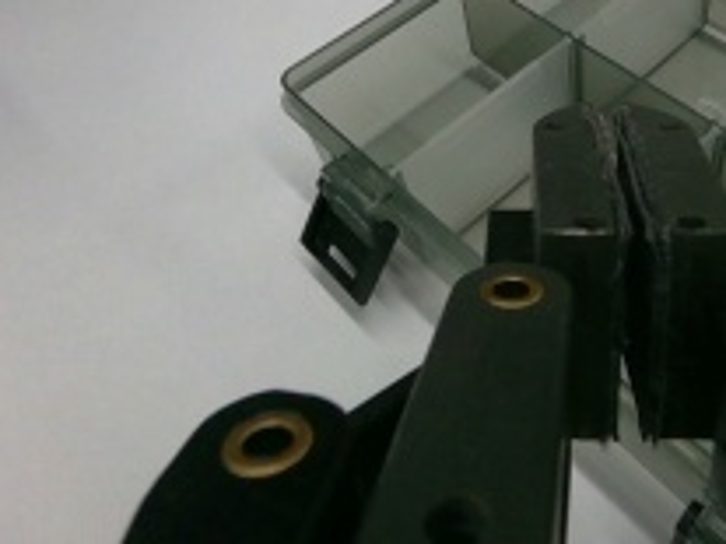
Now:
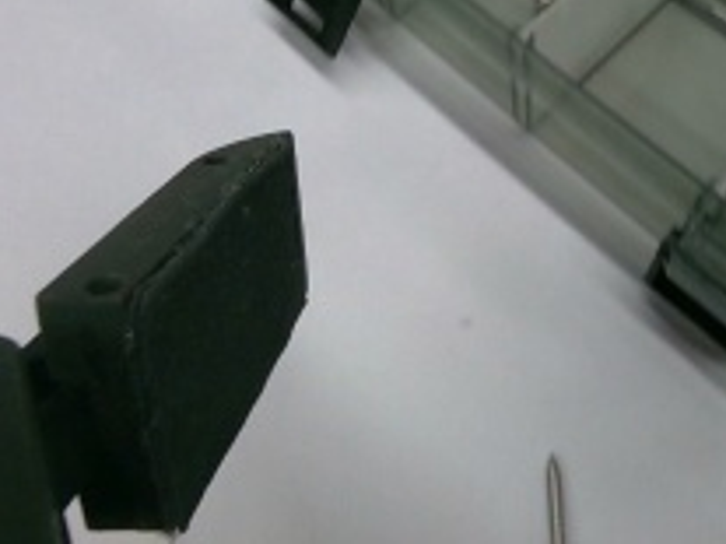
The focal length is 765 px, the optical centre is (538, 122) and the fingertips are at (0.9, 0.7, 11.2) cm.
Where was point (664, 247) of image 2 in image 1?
[684, 520]
